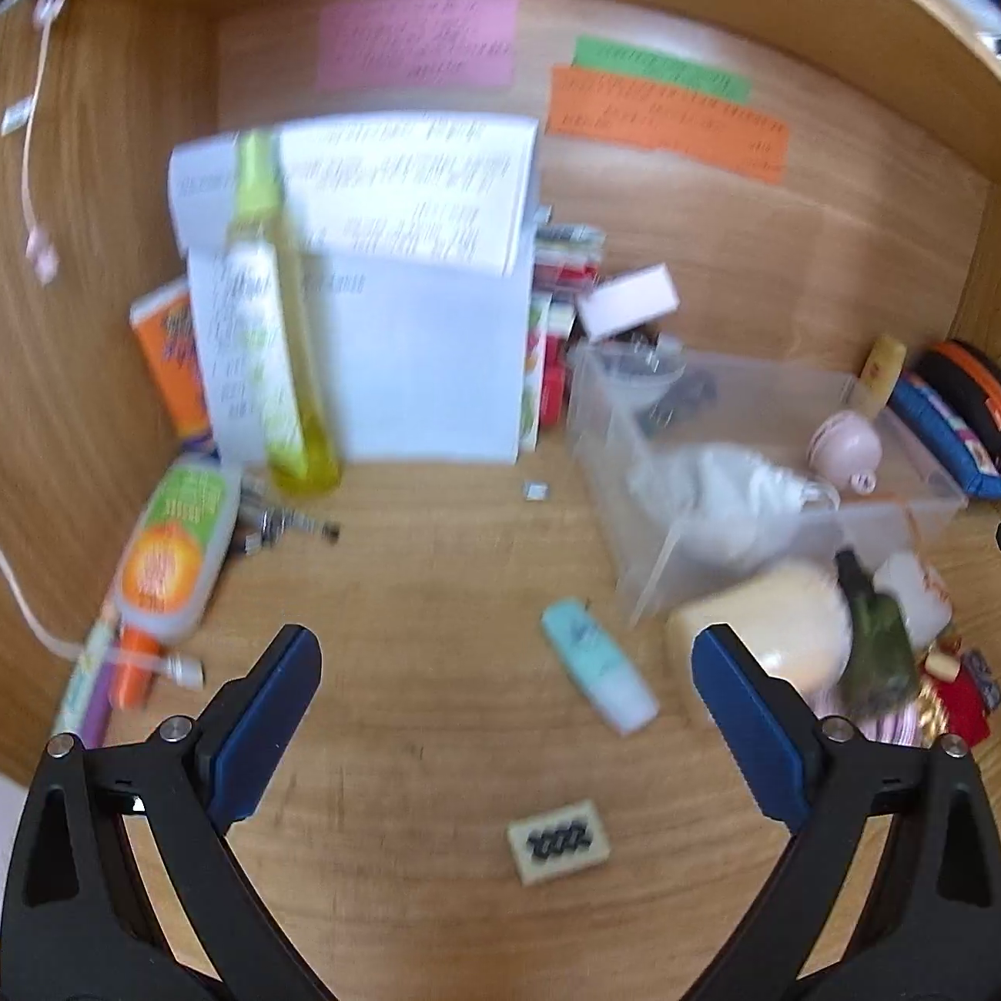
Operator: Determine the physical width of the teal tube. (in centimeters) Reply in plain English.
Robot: 2.6 cm wide.
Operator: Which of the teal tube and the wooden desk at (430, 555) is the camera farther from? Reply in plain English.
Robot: The wooden desk lies farther out.
